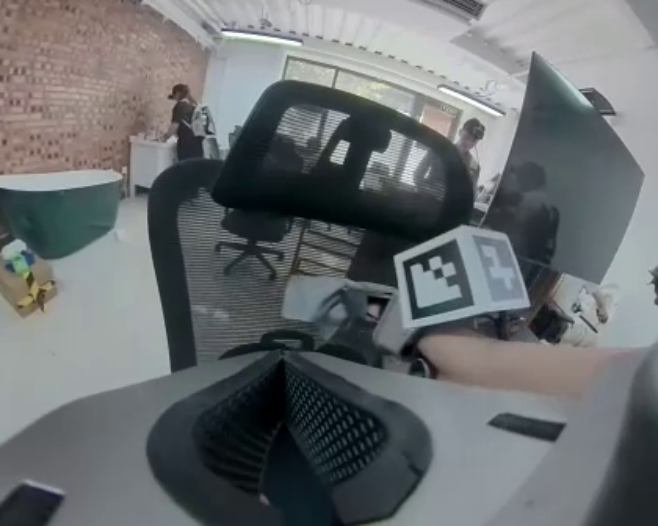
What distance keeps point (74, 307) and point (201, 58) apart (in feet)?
12.57

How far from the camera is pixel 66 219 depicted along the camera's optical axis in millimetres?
1036

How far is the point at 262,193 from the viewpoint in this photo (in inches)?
9.50

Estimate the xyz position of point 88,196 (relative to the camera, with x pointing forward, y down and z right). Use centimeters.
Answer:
(118.7, -44.7, -181.2)

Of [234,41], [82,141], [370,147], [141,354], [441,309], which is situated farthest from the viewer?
[234,41]

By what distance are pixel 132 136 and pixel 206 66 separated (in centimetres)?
197.5

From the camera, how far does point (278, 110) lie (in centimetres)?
20.4

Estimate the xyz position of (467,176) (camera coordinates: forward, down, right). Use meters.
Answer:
(0.285, -0.108, 0.186)

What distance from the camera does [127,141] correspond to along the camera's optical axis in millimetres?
1847

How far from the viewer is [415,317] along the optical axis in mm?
194

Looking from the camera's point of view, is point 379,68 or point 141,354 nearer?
point 141,354

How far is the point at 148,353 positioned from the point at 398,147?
1315mm

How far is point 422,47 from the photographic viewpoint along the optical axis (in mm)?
2267

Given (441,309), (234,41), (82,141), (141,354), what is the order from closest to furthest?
(441,309), (141,354), (82,141), (234,41)

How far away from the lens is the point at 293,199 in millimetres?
256

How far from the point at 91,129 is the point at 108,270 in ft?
4.90

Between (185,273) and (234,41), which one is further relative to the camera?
(234,41)

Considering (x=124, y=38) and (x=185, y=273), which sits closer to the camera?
(x=185, y=273)

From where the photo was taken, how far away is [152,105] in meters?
2.00

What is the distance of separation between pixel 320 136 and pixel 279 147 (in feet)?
0.15

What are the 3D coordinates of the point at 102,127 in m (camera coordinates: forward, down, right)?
(1.430, -1.290, -2.212)

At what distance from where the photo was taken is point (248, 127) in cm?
20.1

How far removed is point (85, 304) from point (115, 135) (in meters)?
1.95
